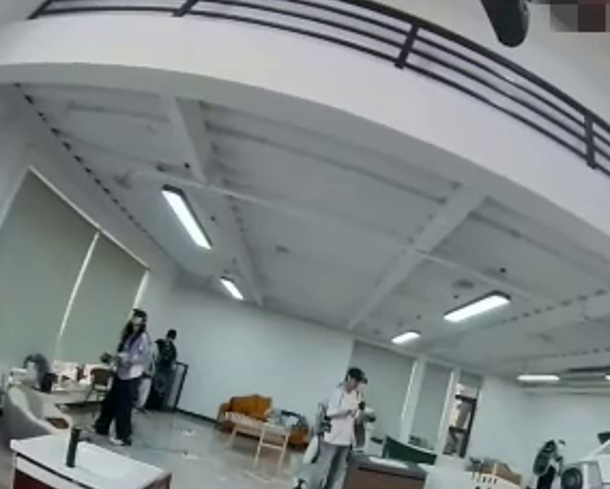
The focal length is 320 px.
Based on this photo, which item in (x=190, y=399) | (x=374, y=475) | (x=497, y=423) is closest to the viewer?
(x=374, y=475)

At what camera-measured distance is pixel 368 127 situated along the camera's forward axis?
165.0 cm

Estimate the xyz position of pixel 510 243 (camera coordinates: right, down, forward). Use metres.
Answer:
(1.684, -0.090, 2.403)

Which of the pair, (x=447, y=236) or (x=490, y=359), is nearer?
(x=447, y=236)

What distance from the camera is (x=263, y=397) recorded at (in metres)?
4.59

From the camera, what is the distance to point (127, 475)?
1141 mm

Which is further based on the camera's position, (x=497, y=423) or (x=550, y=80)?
(x=497, y=423)

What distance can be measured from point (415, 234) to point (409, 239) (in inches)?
4.36

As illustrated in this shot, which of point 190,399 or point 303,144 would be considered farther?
point 190,399

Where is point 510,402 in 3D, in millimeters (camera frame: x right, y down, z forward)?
(3029, 2244, 3756)

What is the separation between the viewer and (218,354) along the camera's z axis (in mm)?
4919

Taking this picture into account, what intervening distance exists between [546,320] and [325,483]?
128.89 inches

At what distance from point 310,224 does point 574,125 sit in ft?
8.21

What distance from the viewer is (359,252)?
356.4cm

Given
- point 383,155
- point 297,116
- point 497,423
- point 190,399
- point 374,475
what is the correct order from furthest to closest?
point 190,399, point 497,423, point 374,475, point 383,155, point 297,116

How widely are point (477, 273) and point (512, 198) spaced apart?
1226 mm

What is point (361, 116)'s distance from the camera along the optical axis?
1.61 metres

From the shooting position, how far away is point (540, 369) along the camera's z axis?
362.2 centimetres

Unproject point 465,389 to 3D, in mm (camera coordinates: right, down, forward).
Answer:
(2301, 2044, 3960)

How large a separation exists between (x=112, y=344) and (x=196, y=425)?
2.09 m

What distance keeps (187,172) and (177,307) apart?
2.83m

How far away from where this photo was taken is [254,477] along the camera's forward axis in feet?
10.74

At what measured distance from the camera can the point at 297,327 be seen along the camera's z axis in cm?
501.6
